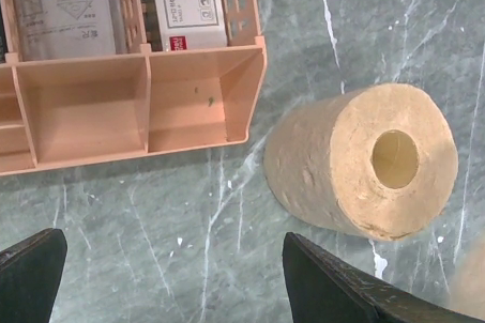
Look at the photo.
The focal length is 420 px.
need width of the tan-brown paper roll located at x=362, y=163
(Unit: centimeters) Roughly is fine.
14
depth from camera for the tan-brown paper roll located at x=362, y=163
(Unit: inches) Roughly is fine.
11
